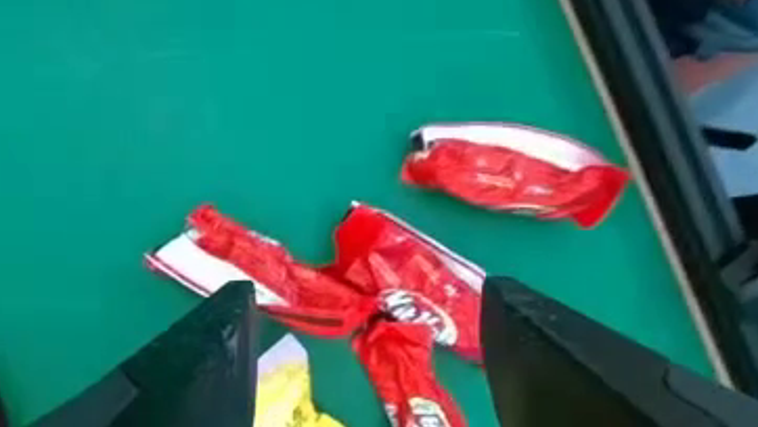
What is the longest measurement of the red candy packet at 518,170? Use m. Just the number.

0.083

